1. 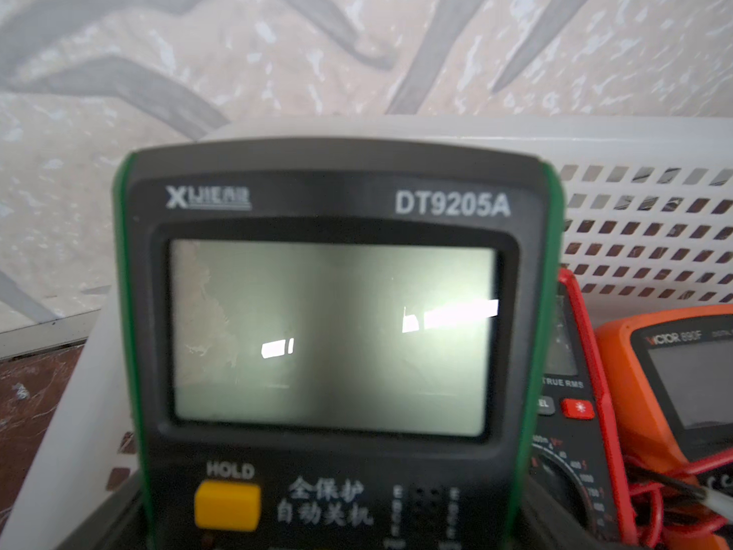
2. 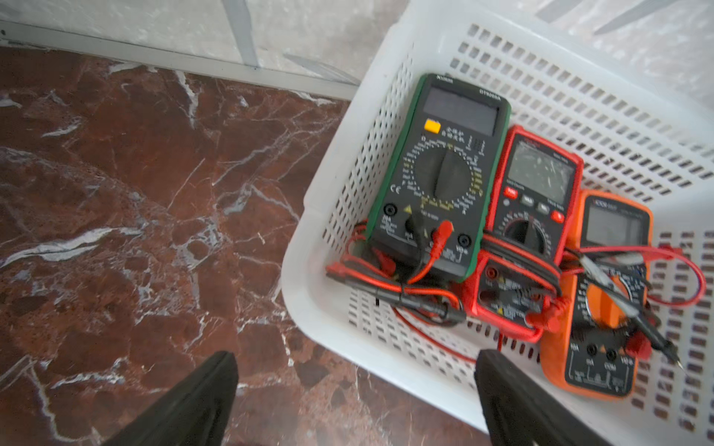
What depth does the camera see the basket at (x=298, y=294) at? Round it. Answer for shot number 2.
6in
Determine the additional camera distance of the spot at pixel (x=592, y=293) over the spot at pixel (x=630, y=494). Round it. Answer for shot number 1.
3in
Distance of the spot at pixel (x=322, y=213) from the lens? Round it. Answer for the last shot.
6in
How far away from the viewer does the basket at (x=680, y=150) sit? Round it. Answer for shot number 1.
6in
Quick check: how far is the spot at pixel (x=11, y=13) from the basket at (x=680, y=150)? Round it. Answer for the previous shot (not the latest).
10in
